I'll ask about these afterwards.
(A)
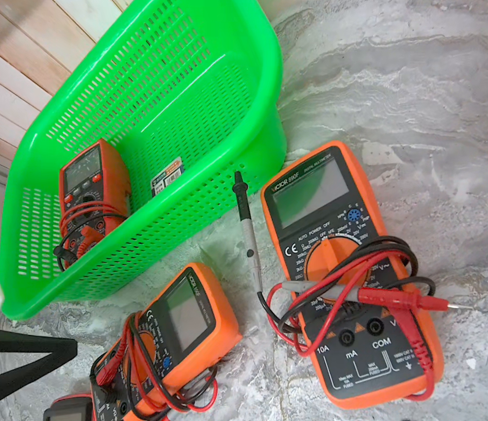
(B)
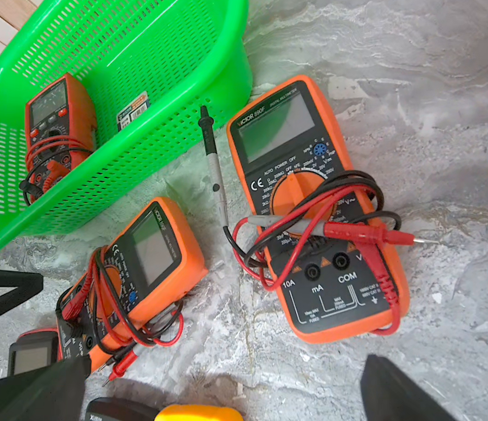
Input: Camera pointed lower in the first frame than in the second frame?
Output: no
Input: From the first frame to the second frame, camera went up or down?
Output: down
